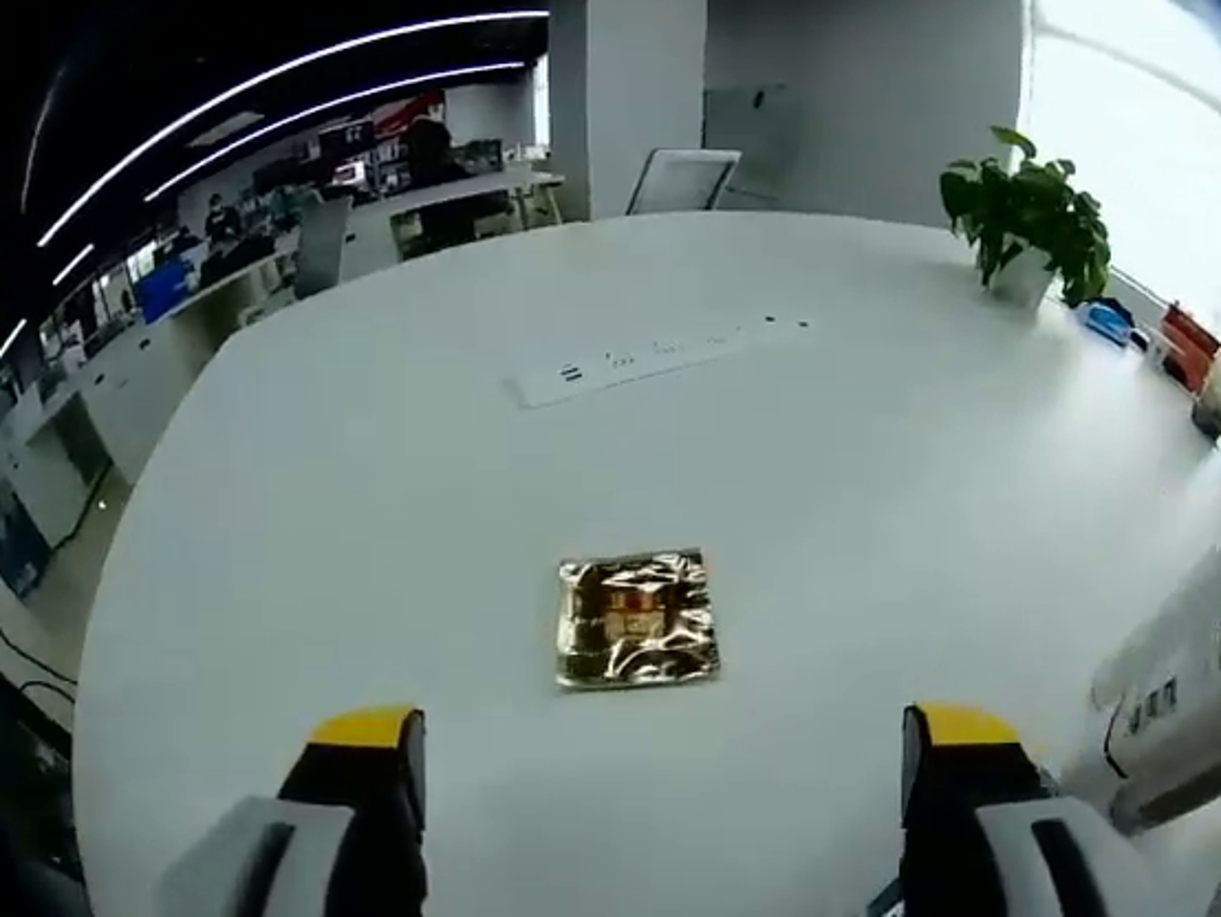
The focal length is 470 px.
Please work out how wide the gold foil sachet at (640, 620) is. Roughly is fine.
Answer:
Approximately 6 cm.
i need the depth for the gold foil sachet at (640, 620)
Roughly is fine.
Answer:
Approximately 19 cm.
